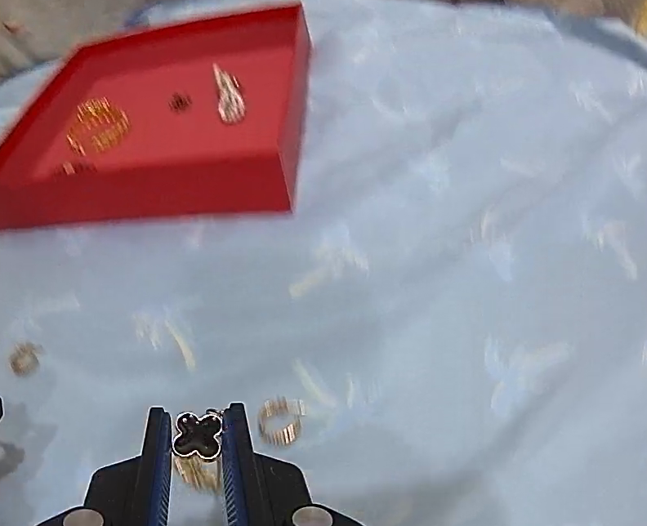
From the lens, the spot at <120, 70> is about 483 mm away.
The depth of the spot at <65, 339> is 248 mm.
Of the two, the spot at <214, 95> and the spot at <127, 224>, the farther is the spot at <214, 95>.
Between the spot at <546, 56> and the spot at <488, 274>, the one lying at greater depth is the spot at <546, 56>.
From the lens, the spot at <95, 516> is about 65 mm away.
